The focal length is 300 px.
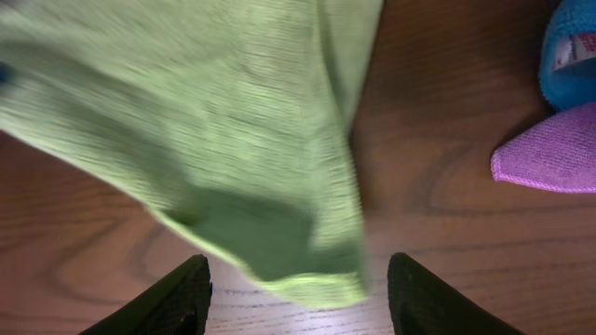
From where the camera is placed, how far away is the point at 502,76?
0.645 feet

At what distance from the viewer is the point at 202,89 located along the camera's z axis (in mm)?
229

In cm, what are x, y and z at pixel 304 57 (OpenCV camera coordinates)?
(0.7, -7.6, 21.0)

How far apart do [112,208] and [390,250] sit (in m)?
0.23

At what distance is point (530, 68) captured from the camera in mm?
193

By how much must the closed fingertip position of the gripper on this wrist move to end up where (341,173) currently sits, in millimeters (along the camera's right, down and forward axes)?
(32, -30, 114)

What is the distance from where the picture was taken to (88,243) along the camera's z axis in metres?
0.26

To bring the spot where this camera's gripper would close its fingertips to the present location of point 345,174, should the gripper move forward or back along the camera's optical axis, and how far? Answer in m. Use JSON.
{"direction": "forward", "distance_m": 0.114}

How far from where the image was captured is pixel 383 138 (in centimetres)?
21.3

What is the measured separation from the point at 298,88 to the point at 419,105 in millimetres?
84

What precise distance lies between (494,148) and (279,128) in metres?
0.15

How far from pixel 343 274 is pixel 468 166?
0.11m

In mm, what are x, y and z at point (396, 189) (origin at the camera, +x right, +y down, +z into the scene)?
(71, 16, 212)

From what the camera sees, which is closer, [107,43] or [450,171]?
[450,171]

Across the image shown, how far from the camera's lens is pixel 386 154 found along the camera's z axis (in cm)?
21.3

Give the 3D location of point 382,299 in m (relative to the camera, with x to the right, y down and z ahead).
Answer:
(0.062, 0.095, 0.216)

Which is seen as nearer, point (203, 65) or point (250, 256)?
point (250, 256)

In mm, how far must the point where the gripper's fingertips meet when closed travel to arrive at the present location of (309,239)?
111

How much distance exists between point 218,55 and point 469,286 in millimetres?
242

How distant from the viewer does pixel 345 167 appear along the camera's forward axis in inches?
8.24

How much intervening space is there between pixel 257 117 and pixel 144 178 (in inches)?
3.65

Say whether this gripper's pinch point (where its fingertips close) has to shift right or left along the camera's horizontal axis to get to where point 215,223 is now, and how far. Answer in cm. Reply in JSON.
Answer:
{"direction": "left", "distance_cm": 5.8}

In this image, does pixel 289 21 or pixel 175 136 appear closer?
pixel 289 21

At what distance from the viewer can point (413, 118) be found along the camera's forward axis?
20.8 cm

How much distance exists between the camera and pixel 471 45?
0.20m
